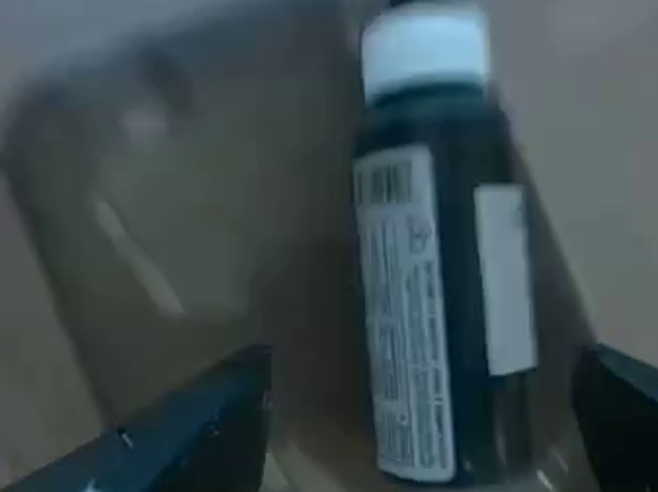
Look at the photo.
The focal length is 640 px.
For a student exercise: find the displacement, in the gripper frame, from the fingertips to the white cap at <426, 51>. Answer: left: 0.2 cm, then up: 5.2 cm, then forward: 2.8 cm
